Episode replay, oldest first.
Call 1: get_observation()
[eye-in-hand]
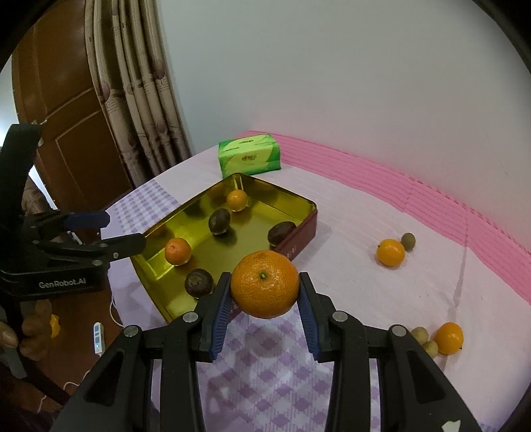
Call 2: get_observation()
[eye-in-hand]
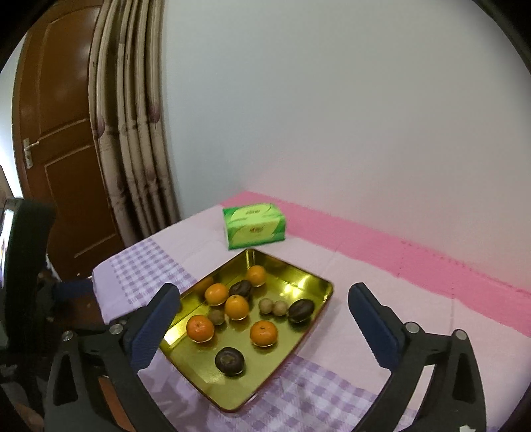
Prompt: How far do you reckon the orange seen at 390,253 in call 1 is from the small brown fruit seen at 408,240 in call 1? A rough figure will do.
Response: about 51 millimeters

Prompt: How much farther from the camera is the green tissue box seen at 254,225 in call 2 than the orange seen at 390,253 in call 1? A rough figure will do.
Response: 216 millimeters

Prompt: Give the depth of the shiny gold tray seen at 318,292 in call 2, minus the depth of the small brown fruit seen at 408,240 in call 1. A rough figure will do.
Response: 76 millimeters

